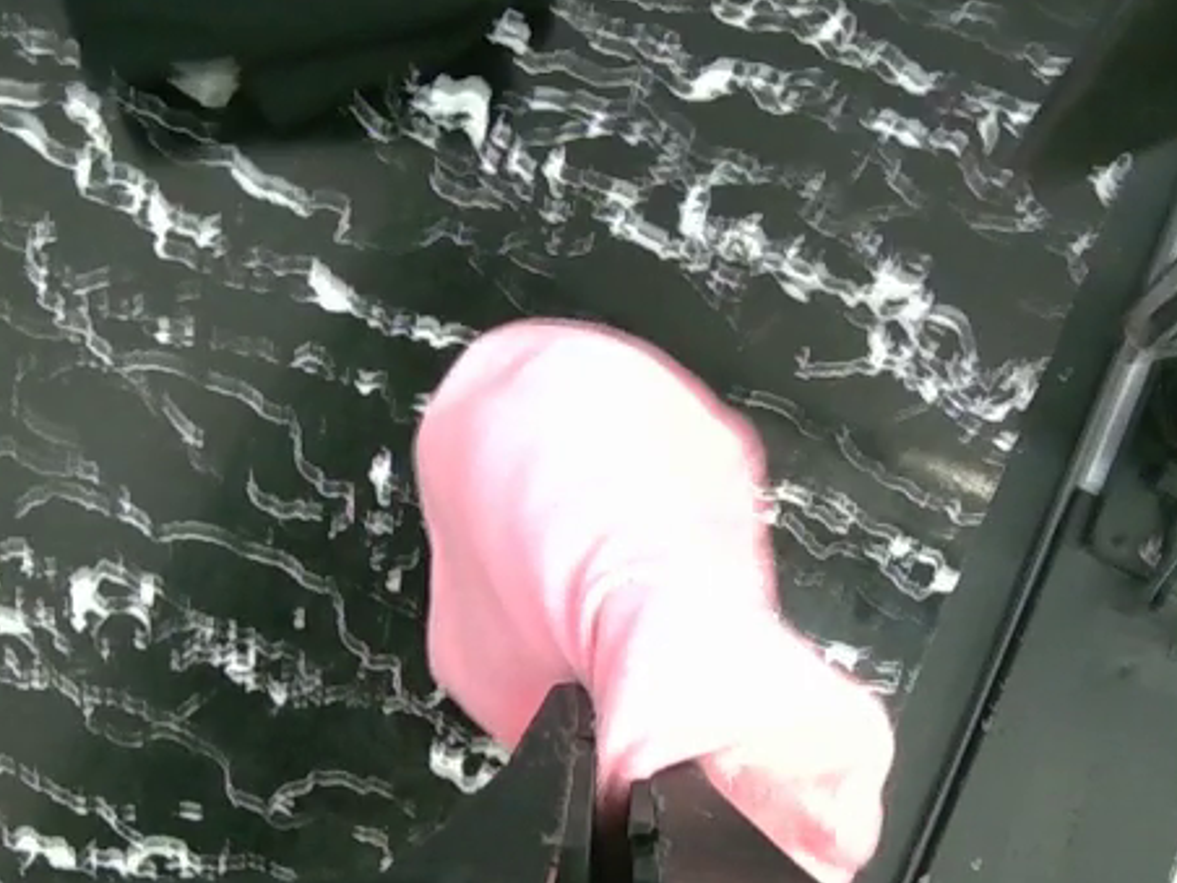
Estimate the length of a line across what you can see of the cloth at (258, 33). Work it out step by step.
Real size: about 19.2 cm
Edges: (76, 33), (483, 33)
Size in pixels = 483 - 76 = 407 px
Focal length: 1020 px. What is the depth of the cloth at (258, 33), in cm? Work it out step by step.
Distance from the camera = focal length * real size / size in pixels = 1020 * 19.2 / 407 = 48.1 cm
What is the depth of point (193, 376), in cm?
50.7
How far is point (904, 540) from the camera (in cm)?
53.1
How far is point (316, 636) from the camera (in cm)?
49.3
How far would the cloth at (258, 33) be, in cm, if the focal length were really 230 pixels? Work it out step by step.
Distance from the camera = focal length * real size / size in pixels = 230 * 19.2 / 407 = 10.9 cm
